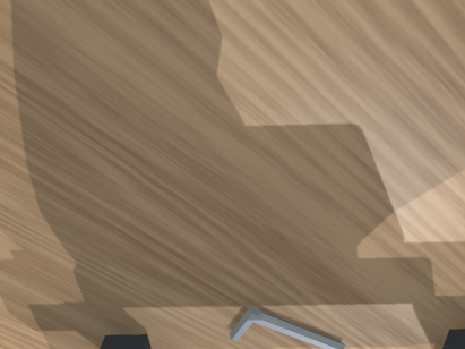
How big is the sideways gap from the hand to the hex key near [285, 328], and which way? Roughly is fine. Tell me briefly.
4 mm left, more or less.
